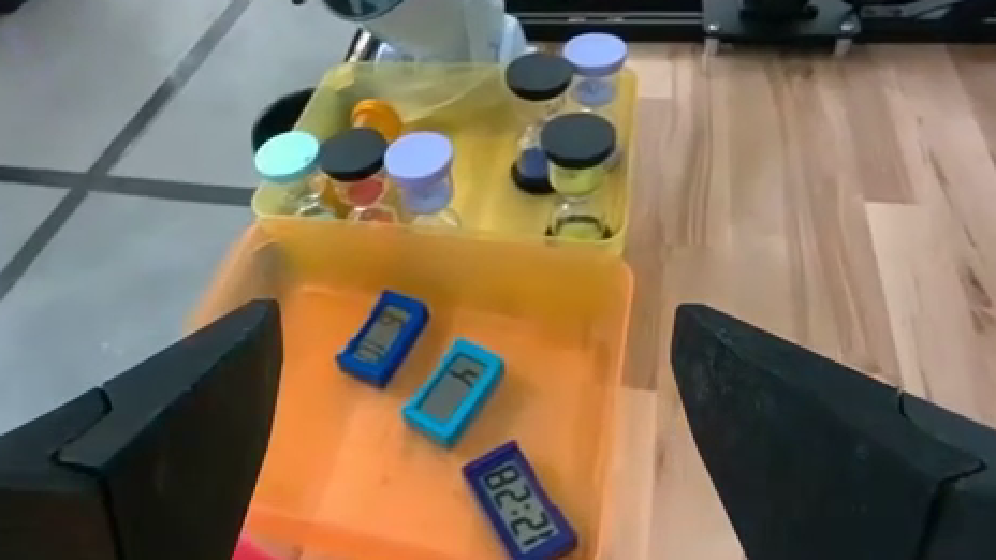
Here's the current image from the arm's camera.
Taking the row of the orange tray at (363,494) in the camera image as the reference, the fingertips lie above it.
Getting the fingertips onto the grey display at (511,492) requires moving 34 mm to the right, 205 mm down and 202 mm forward.
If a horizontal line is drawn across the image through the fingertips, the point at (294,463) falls below it.
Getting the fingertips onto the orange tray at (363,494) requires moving 47 mm to the left, 225 mm down and 222 mm forward.
